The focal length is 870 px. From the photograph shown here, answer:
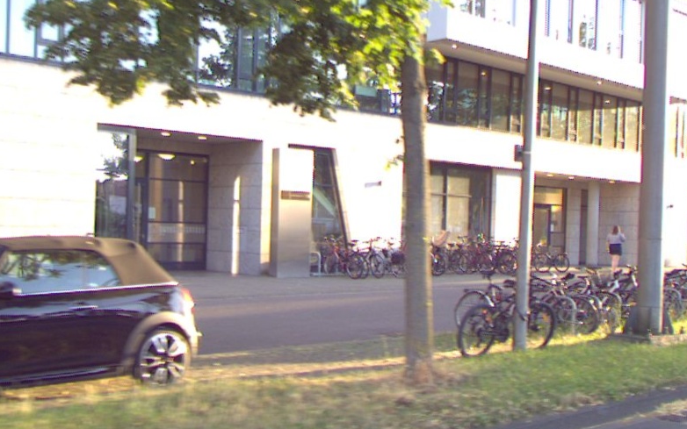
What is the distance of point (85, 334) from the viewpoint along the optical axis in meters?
7.67

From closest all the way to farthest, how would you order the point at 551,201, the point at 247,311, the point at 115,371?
the point at 115,371 → the point at 247,311 → the point at 551,201

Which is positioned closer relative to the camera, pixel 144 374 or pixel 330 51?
pixel 144 374

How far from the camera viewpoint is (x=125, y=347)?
25.9 ft

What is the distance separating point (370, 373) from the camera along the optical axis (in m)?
8.80

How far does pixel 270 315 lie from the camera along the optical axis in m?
15.0

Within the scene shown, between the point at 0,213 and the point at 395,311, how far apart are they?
891cm

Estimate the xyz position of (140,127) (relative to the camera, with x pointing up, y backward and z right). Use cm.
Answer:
(214, -2186, -522)

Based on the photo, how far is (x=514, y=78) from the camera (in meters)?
32.8

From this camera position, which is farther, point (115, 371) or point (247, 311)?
point (247, 311)

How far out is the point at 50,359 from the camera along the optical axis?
289 inches

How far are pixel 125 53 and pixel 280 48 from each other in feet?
6.02

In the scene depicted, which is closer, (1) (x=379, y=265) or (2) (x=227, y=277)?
(2) (x=227, y=277)

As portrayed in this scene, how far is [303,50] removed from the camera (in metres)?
9.38

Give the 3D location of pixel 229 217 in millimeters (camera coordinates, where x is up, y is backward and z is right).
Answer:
(-78, -24954, -3322)

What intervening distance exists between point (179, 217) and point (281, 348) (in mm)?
16235

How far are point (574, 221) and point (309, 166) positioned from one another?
62.5 ft

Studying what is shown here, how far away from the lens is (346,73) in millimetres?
10362

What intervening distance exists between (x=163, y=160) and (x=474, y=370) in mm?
20381

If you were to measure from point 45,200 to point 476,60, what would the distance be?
1735 cm

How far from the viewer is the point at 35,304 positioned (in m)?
7.28

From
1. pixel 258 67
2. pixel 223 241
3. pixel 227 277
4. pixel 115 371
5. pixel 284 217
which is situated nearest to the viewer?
pixel 115 371

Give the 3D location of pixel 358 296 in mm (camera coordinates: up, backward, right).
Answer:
(-1716, -19009, 280)
